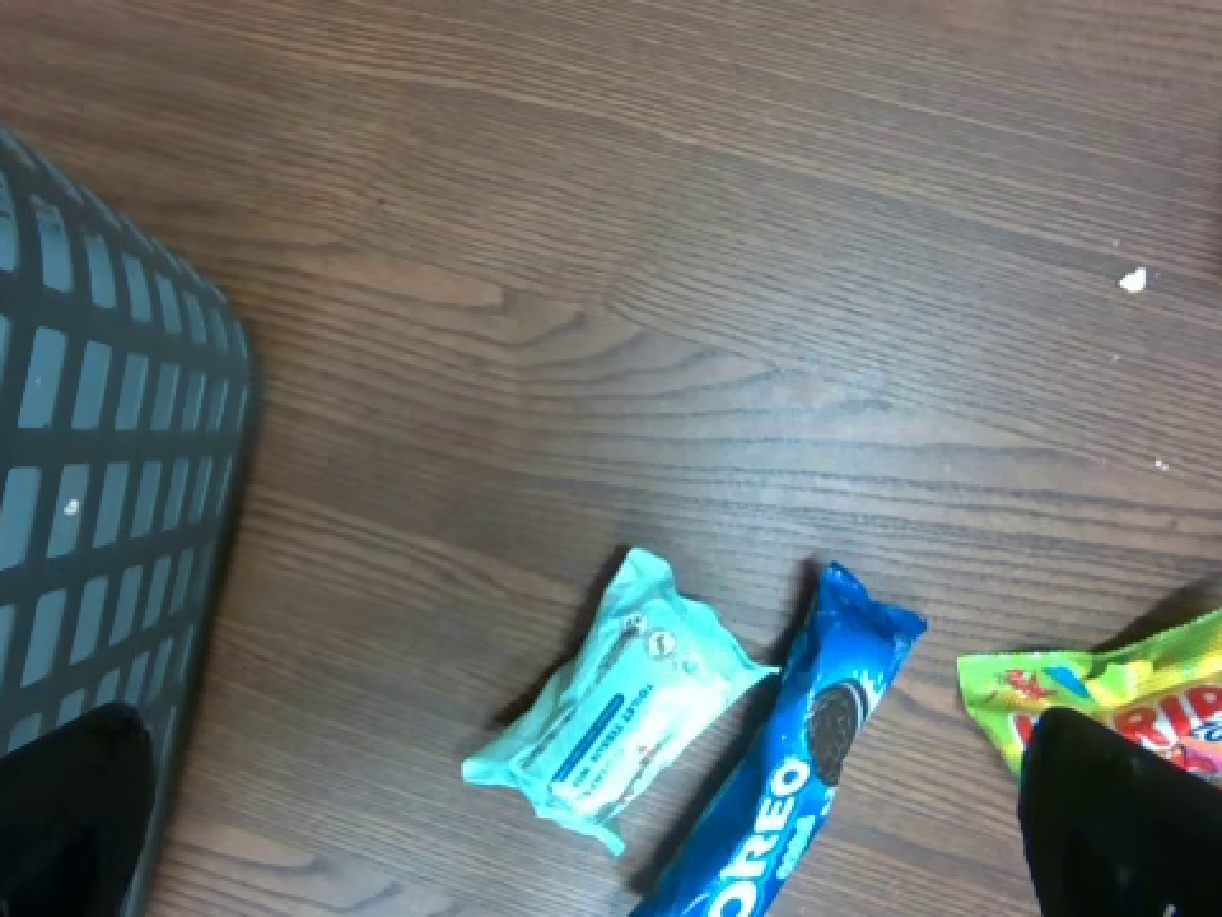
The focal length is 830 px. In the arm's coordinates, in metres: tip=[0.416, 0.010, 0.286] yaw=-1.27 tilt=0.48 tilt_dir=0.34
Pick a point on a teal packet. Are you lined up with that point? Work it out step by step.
Teal packet: pixel (660, 671)
Spot straight below the gripper: (588, 546)
Offset right in the image ≈ 0.031 m
Offset up in the image ≈ -0.051 m
Image right, in the arm's axes = (cos(yaw), sin(yaw)) = (cos(-1.27), sin(-1.27)) = (0.296, -0.955)
Image up, in the arm's axes = (-sin(yaw), cos(yaw)) = (0.955, 0.296)
Move = offset right × image right + offset up × image up = 0.031 × (0.296, -0.955) + (-0.051) × (0.955, 0.296) = (-0.040, -0.045) m
Goal = tip + move = (0.416, 0.010) + (-0.040, -0.045) = (0.376, -0.035) m
Distance to move = √((-0.040)² + (-0.045)²) = 0.060 m
Lined up (within 0.02 m)? 0.060 ≥ 0.02, so no
